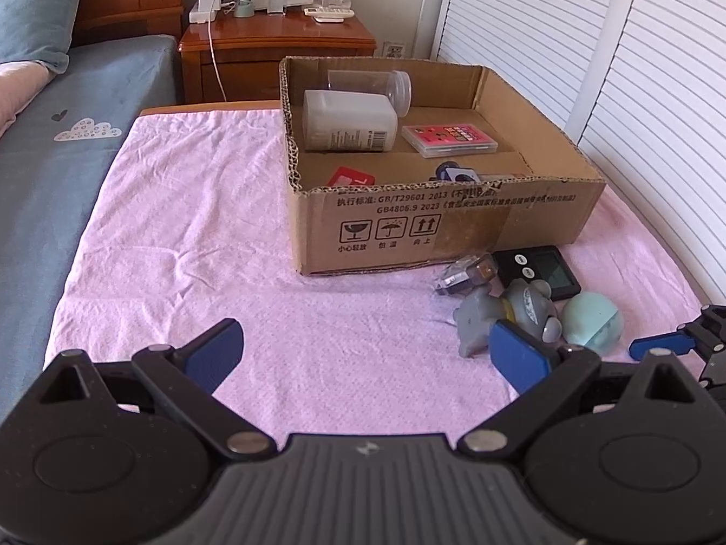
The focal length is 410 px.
Q1. What's the minimum gripper opening that fits around the white bottle near x=351, y=122?
A1. 3.4 inches

Q2. Depth to the white bottle near x=351, y=122, please.
A2. 13.9 inches

Q3. how far away is the wooden nightstand near x=249, y=46 from the camera in this shot
A3. 33.0 inches

